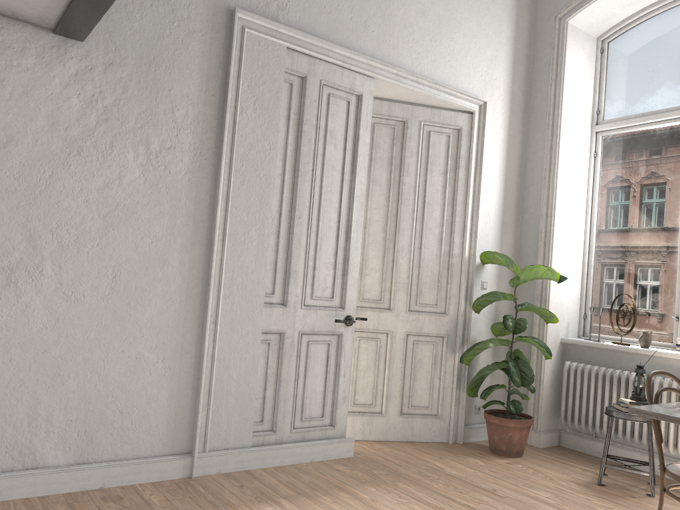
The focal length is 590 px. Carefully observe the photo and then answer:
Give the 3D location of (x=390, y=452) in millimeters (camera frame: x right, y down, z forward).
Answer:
(383, 1471, 4500)

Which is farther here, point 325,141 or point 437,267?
point 437,267

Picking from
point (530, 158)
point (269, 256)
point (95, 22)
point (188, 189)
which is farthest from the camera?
point (530, 158)

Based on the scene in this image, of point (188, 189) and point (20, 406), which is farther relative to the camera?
point (188, 189)

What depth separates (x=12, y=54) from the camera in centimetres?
303

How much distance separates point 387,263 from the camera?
488cm

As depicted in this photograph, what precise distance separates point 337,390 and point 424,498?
1.02m

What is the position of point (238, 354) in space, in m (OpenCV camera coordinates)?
(-0.65, 0.61, 3.79)

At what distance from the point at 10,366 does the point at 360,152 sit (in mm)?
2658

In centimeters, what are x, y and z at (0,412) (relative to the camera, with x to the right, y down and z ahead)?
(-174, 78, 302)

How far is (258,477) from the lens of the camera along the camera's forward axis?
145 inches

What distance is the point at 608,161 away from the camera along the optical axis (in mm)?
5322

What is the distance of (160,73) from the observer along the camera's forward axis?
348cm

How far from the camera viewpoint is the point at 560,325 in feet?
17.1

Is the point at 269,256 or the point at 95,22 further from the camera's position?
the point at 269,256

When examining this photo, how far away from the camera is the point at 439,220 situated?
16.4ft

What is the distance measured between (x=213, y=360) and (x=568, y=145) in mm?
3612

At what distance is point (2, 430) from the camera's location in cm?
303

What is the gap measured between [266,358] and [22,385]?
1462mm

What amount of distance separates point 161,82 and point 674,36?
4.22 meters

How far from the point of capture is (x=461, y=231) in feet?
16.4

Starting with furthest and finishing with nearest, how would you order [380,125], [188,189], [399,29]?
1. [380,125]
2. [399,29]
3. [188,189]

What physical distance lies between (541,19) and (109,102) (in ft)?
13.3
